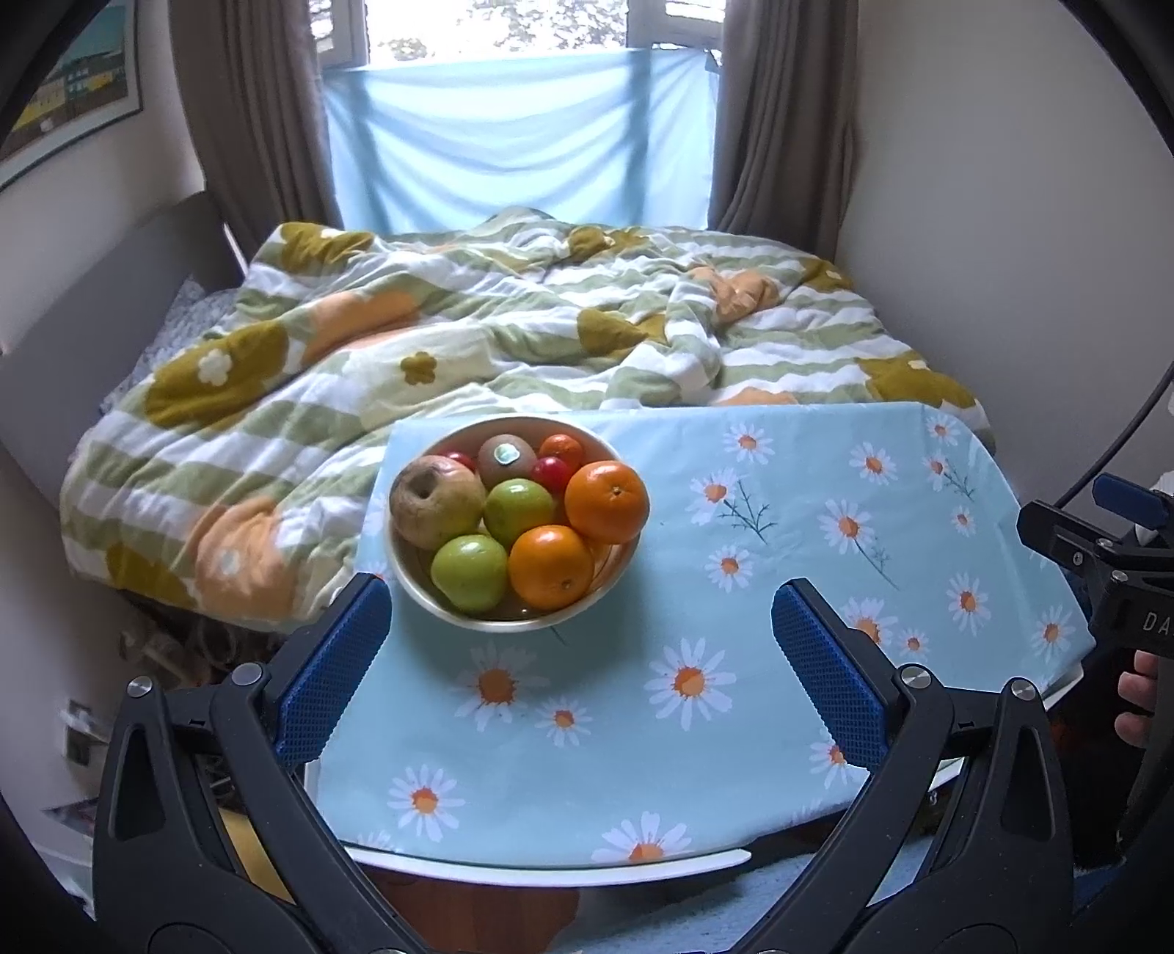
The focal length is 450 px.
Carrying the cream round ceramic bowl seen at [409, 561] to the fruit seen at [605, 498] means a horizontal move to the right in the frame.
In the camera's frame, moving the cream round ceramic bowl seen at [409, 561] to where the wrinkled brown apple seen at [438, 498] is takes 0.03 meters to the right, 0.05 meters up and 0.01 meters back.
